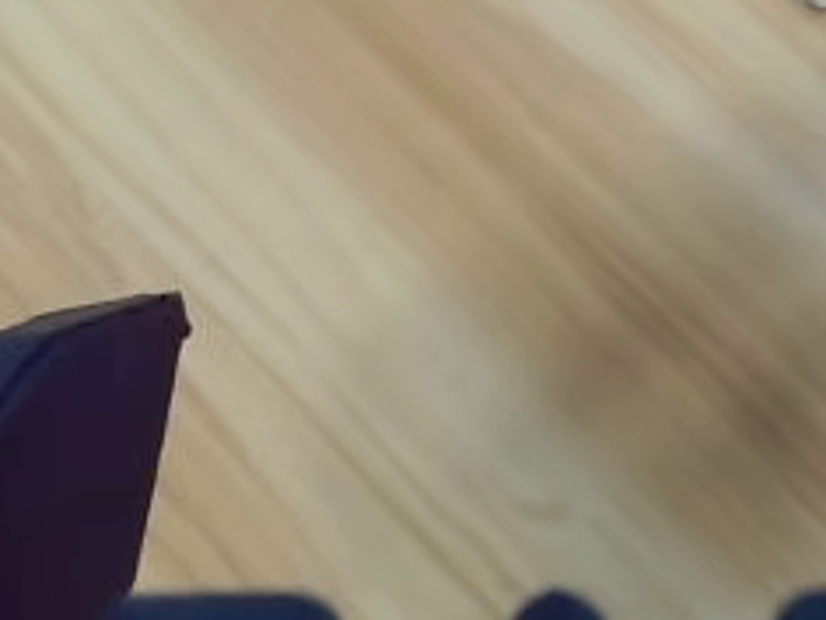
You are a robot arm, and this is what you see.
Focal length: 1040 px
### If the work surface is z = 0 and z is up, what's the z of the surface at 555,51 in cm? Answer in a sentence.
It's 0.0cm up.

